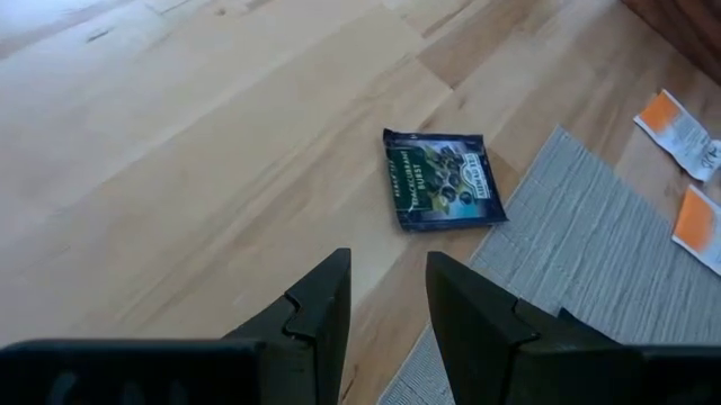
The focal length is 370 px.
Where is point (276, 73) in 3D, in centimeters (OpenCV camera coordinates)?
(-5.4, -8.3, 22.9)

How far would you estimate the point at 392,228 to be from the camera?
21.0 centimetres

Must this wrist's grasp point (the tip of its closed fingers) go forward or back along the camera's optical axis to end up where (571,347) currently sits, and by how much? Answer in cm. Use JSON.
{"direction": "back", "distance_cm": 5.5}

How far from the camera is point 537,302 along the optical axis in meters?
0.22

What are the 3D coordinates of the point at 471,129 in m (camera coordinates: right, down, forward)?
(0.076, -0.053, 0.256)

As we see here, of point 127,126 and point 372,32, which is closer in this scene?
point 127,126

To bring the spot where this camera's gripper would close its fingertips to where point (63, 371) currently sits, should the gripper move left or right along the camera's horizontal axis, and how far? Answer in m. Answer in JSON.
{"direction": "left", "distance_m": 0.038}

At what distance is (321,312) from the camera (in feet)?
0.22

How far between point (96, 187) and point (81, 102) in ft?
0.16

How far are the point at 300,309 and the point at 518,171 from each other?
22.5 cm

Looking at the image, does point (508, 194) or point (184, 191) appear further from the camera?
point (508, 194)

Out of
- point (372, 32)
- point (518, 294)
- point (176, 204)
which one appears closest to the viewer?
point (176, 204)

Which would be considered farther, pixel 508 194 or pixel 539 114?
pixel 539 114

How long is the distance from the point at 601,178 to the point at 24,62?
37.0 centimetres

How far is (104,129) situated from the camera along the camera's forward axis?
186mm

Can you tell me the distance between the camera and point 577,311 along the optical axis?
0.733 ft

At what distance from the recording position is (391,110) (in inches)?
9.57

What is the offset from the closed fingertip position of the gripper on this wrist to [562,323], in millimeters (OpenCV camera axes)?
(26, 2, -44)

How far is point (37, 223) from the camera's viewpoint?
0.532 ft

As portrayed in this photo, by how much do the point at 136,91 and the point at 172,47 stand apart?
37 mm

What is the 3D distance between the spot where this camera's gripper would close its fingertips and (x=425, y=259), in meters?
0.10

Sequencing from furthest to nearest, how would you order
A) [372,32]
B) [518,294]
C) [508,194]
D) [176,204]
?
1. [372,32]
2. [508,194]
3. [518,294]
4. [176,204]

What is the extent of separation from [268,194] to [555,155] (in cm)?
20.9

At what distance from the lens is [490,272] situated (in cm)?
21.7

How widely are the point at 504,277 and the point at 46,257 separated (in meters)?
0.23

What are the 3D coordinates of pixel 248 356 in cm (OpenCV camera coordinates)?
(-1.1, 1.4, 3.4)

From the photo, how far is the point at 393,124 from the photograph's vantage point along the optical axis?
24.0 cm
